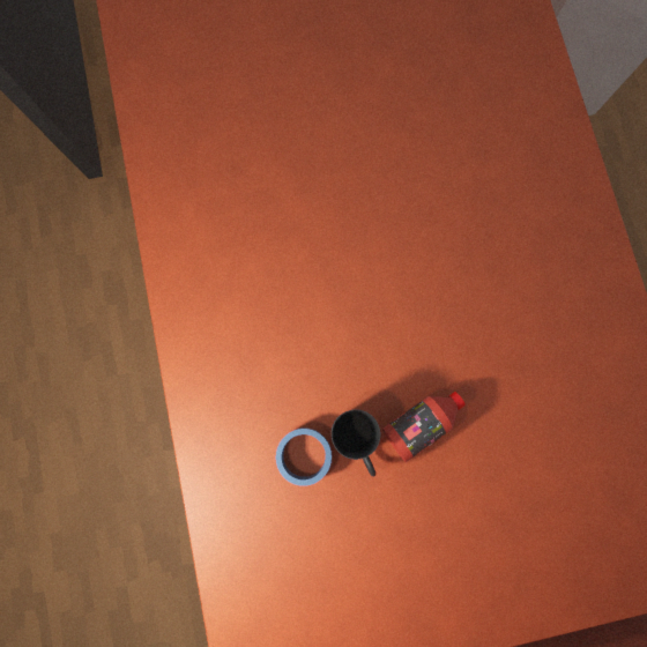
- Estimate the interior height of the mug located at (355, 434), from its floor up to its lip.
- 10.0 cm
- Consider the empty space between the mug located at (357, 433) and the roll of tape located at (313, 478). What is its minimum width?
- 0.9 cm
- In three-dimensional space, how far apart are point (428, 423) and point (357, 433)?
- 13.4 cm
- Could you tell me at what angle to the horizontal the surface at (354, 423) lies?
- 0 deg
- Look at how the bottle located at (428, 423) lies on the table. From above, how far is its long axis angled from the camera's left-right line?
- 34 deg
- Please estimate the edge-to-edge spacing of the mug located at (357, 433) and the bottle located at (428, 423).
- 1.3 cm
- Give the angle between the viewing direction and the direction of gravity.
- 9 deg
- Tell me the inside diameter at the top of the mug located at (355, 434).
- 7.7 cm
